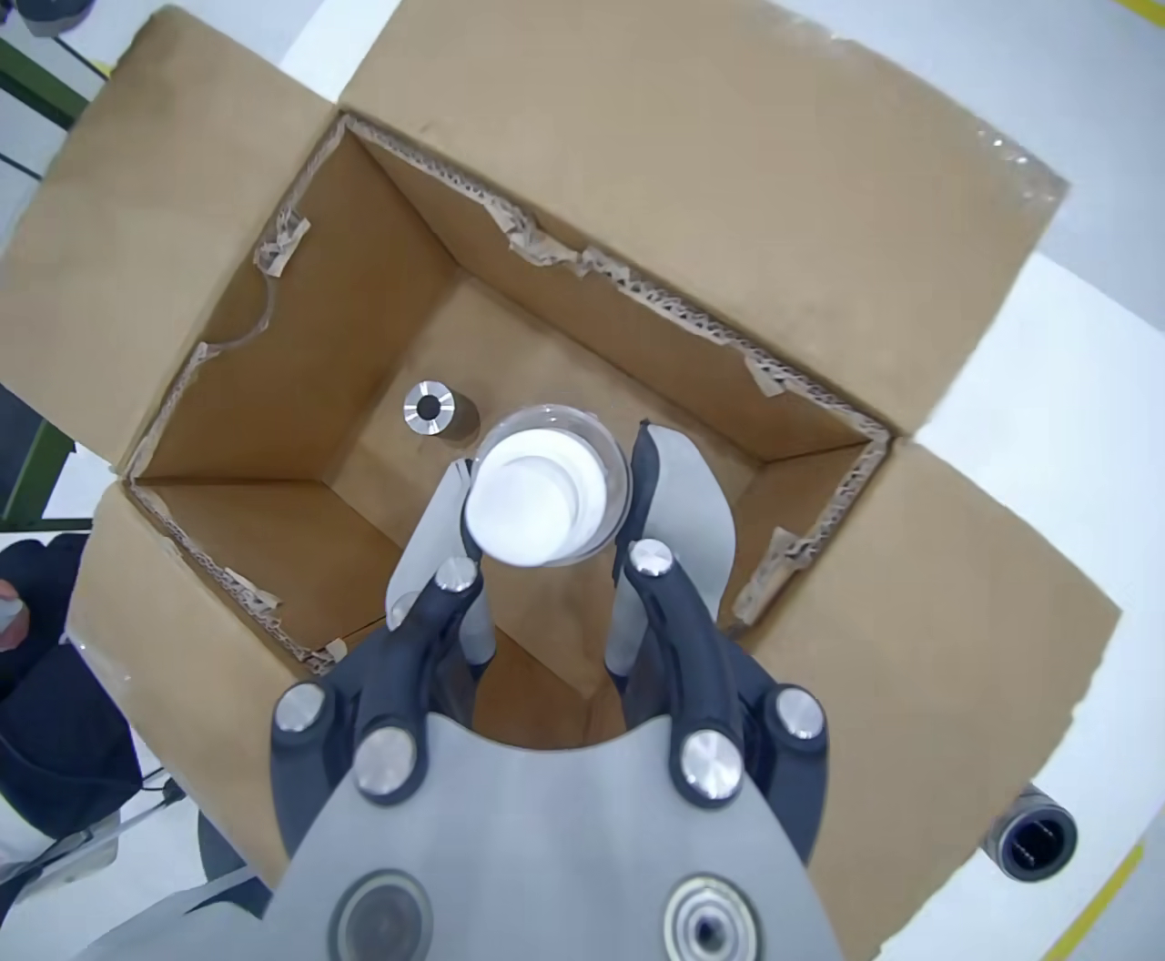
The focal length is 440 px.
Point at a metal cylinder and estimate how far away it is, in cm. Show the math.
Pixel: (434, 411)
Edge pixels: (437, 435), (447, 386)
Apparent span = sqrt((447 - 437)**2 + (435 - 386)**2) = 50 px
True span ~ 3.4 cm
Depth = focal length * true span / apparent span = 440 * 3.4 / 50 = 29.9 cm
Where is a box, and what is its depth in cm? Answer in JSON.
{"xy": [705, 218], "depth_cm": 16.9}
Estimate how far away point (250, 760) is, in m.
0.197
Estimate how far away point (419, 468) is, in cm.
35.2
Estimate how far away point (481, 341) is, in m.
0.350
